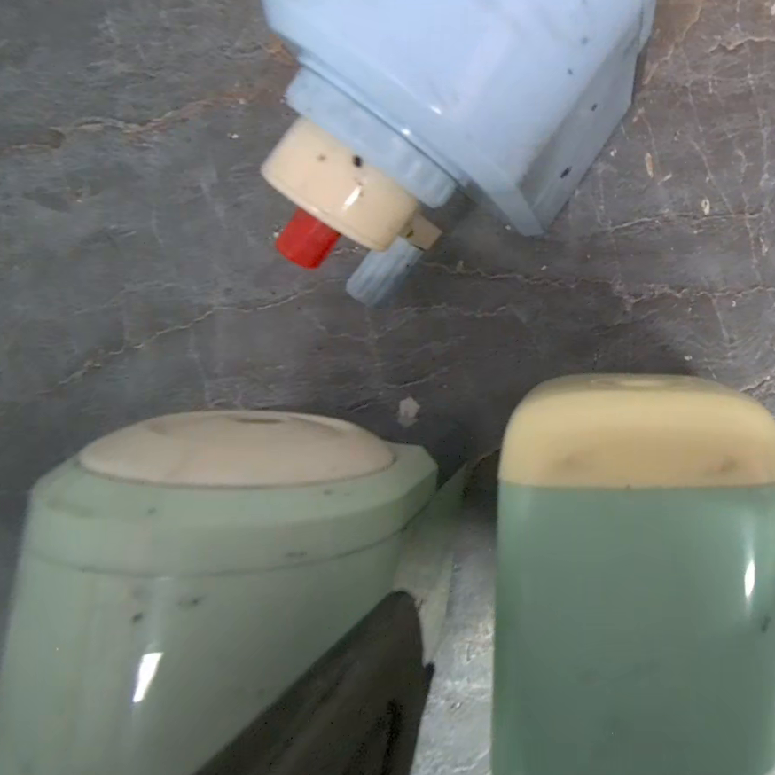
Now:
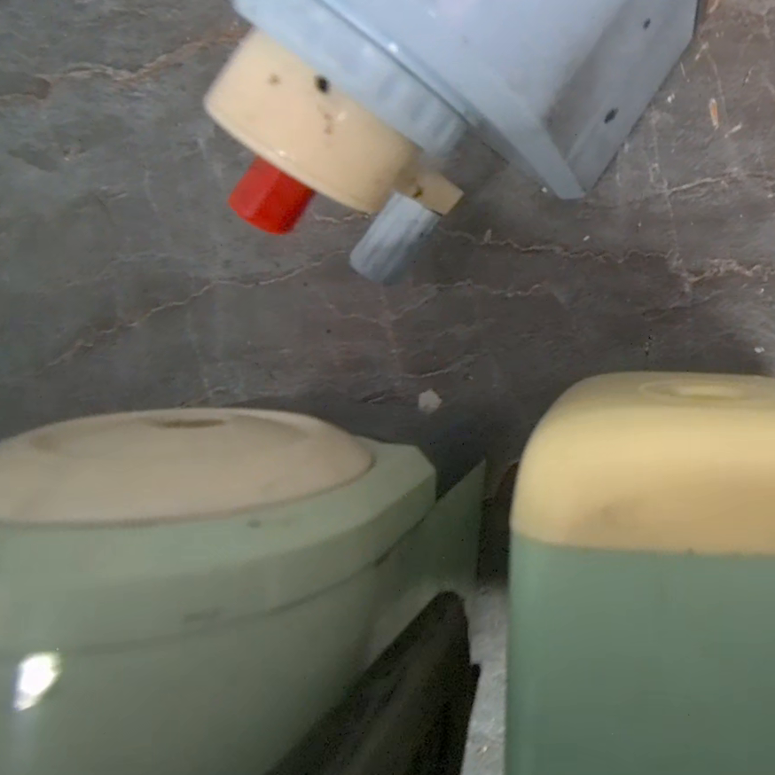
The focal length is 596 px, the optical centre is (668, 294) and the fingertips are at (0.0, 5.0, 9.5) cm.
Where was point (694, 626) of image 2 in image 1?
[631, 538]
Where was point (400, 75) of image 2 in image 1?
[416, 155]
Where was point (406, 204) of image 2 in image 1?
[399, 243]
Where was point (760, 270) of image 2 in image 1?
[687, 293]
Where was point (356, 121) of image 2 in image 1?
[381, 186]
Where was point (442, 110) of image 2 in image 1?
[443, 177]
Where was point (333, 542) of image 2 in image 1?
[379, 510]
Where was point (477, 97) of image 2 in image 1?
[472, 170]
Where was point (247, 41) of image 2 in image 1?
[298, 126]
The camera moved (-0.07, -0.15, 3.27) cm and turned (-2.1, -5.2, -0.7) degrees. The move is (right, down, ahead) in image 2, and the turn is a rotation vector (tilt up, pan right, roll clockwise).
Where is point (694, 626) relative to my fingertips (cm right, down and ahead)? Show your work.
Match in image 1: (631, 538)
Lens distortion: small
Corrected for the turn = (631, 538) rotated by (2.1, 5.2, 0.7) degrees = (682, 512)
Shift in y = 512 - 626 = -114 px
Pixels from centre = 512 - 294 = 218 px
Depth = (focal length × move down - pixels from centre × move ahead) / shift = (596 × (-0.15) - 218 × 3.27) / (-114) = (-89.4 - 712.86) / (-114) = -802.26 / (-114) = 7.0 cm
Right of the camera ≈ 0.3 cm
Down from the camera ≈ 3.7 cm
Offset = (right, down, depth) - fingertips = (0.3, 3.7, 7.0) - (0.0, 5.0, 9.5) = (0.3, -1.3, -2.5) cm
Between the fingers? no
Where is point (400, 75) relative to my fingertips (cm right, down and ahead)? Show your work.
Match in image 1: (416, 155)
Lens distortion: small
Corrected for the turn = (416, 155) rotated by (2.1, 5.2, 0.7) degrees = (477, 134)
Shift in x = 477 - 400 = 77 px
Pixels from centre = 477 - 668 = -191 px
Depth = (focal length × move right - pixels from centre × move ahead) / shift = (596 × (-0.07) - (-191) × 3.27) / 77 = (-41.72 - (-624.57)) / 77 = 582.85 / 77 = 7.6 cm
Right of the camera ≈ -3.4 cm
Down from the camera ≈ -2.6 cm
Offset = (right, down, depth) - fingertips = (-3.4, -2.6, 7.6) - (0.0, 5.0, 9.5) = (-3.4, -7.6, -1.9) cm
Between the fingers? no
